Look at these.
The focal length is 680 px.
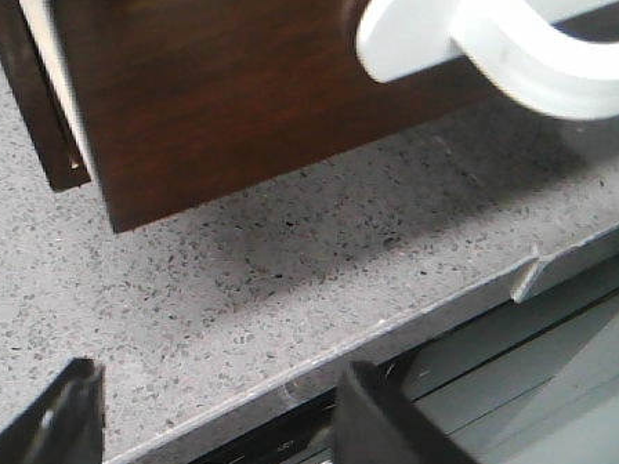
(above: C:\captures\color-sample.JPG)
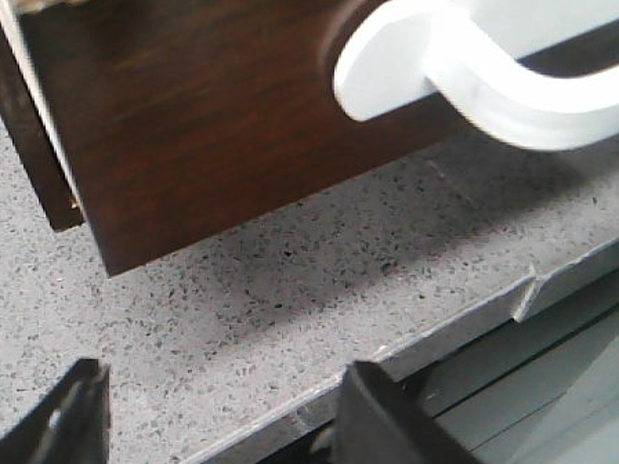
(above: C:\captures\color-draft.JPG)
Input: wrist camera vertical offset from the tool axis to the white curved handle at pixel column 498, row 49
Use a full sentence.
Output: In the wrist camera image, the vertical offset of the white curved handle at pixel column 498, row 49 from the gripper's pointing line is 5.5cm up.
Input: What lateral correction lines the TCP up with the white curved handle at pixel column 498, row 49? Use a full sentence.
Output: For the fingers to line up with the white curved handle at pixel column 498, row 49, the hand should shift 5.4cm to the right.
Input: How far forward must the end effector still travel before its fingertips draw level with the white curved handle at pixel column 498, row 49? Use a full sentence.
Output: For the fingertips to be even with the white curved handle at pixel column 498, row 49, the arm must advance 3.7cm.
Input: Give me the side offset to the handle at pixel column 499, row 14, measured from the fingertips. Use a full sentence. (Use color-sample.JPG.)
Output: To line the gripper up with the handle at pixel column 499, row 14, it needs to move 5.3cm to the right.
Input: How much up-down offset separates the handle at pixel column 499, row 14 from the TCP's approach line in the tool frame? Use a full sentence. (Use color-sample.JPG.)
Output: In the gripper frame, the handle at pixel column 499, row 14's up/down displacement from the approach line is 6.2cm up.
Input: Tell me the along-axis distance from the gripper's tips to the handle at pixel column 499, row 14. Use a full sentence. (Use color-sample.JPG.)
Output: Looking down the gripper's axis, the fingertips are behind the handle at pixel column 499, row 14 by 3.5cm.
